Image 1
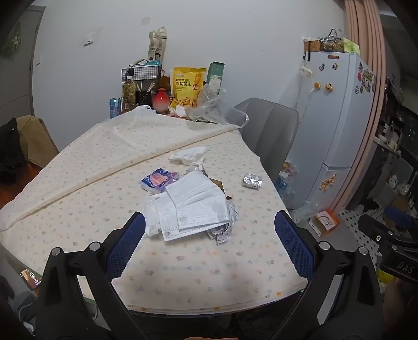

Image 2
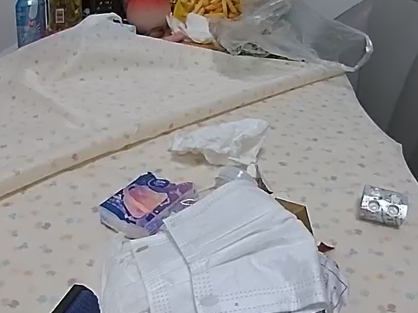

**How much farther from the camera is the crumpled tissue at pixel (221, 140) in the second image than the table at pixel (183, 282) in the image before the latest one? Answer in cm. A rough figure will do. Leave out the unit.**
23

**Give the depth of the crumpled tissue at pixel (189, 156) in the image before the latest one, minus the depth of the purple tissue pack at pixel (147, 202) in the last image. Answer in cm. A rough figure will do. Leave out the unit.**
7

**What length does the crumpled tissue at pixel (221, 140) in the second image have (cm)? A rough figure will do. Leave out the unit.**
9

